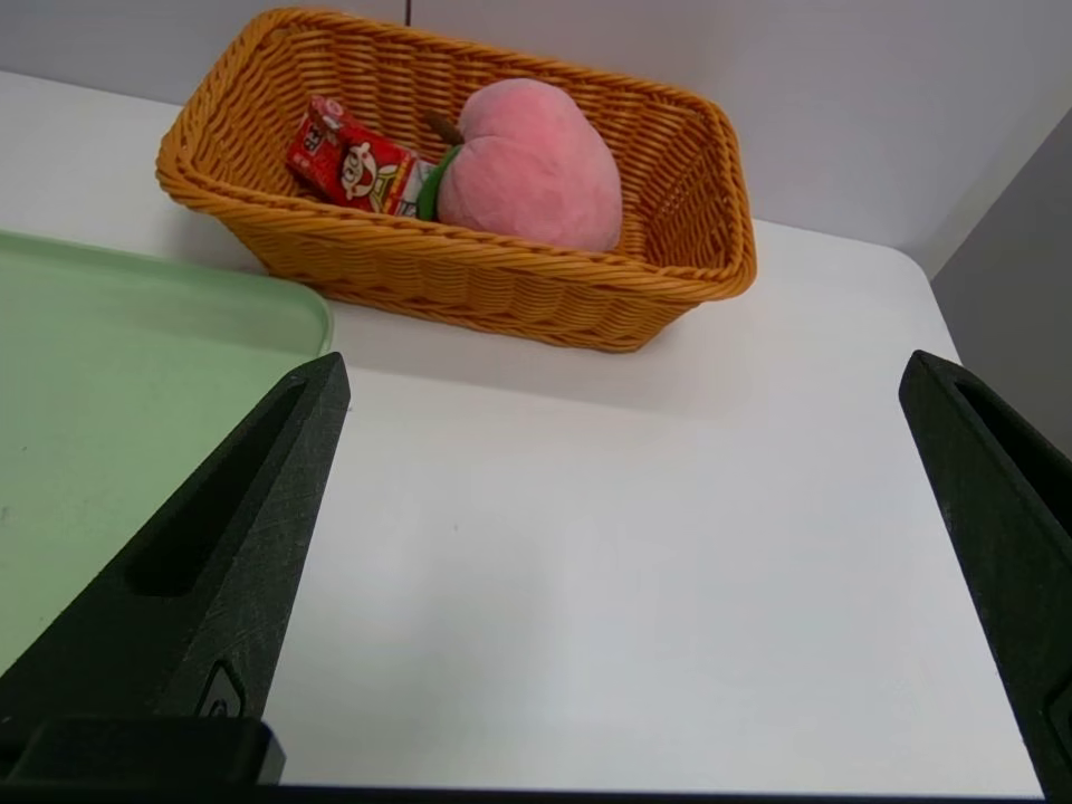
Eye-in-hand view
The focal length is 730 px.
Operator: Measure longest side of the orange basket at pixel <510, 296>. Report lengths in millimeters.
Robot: 294 mm.
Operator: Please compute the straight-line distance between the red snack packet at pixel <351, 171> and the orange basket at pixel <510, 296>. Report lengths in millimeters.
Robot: 121 mm.
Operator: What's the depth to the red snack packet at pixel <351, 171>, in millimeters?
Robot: 406 mm.
